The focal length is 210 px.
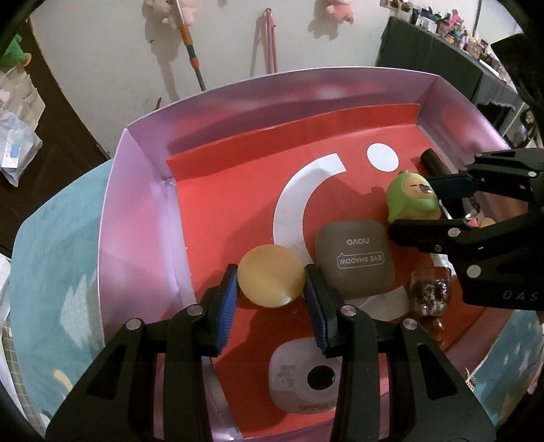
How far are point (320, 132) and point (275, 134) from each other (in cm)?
4.1

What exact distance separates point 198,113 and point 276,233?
0.101 meters

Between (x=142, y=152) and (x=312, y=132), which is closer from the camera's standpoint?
(x=142, y=152)

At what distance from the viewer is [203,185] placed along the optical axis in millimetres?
161

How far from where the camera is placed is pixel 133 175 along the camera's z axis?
4.53 inches

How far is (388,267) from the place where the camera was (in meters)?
0.108

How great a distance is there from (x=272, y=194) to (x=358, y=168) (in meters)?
0.076

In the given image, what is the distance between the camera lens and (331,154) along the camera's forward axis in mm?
168

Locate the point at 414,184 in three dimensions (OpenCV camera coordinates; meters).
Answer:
(0.095, -0.021, 0.114)

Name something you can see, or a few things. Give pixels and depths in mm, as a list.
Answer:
- eyeshadow case [355, 258]: 112 mm
- box [143, 211]: 118 mm
- orange disc [270, 275]: 110 mm

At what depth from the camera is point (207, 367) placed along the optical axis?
0.337 ft

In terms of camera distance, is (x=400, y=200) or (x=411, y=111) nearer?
(x=400, y=200)

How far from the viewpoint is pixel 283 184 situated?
0.519 ft

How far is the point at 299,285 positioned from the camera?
10.9 centimetres

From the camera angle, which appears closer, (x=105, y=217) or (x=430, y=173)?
(x=105, y=217)

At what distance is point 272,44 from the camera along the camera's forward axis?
75.5cm

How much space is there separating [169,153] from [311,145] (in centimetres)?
11.8

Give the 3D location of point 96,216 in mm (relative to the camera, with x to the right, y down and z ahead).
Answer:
(-180, 0, 162)
